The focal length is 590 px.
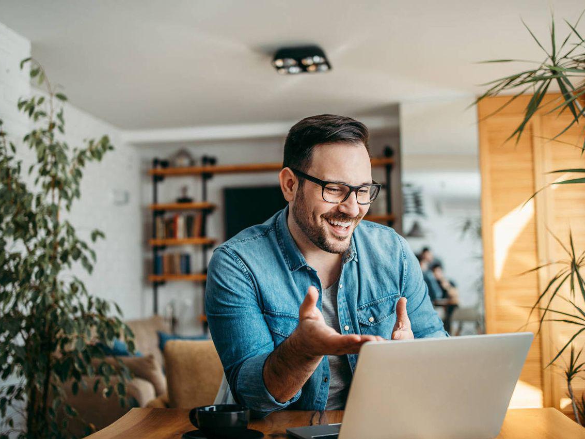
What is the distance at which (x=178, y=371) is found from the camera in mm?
2514

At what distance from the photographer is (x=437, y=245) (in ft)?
16.0

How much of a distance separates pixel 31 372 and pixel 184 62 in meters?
2.12

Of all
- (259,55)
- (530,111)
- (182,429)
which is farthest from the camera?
(259,55)

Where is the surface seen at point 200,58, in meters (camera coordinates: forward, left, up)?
(3.73, 0.59, 1.02)

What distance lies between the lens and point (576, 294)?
171 inches

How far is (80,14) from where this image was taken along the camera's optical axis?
3.03 metres

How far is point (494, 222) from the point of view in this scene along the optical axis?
4614 millimetres

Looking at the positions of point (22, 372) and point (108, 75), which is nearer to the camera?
point (22, 372)

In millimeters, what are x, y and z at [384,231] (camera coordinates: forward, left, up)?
(1706, -263, -35)

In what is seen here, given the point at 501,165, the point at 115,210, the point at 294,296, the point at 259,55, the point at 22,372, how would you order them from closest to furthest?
the point at 294,296
the point at 22,372
the point at 259,55
the point at 501,165
the point at 115,210

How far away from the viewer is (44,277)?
267 centimetres

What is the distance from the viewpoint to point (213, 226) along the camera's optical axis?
6109 mm

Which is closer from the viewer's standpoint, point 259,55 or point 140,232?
point 259,55

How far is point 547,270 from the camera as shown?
4.48 m

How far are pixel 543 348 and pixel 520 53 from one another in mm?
2158

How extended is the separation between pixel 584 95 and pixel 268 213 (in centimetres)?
293

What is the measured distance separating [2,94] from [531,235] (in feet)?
12.3

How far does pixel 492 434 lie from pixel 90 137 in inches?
185

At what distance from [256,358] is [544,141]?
400cm

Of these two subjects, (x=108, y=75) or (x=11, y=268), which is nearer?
(x=11, y=268)

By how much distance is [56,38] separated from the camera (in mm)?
3333

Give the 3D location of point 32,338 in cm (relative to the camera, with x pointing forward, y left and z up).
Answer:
(273, 122, -55)
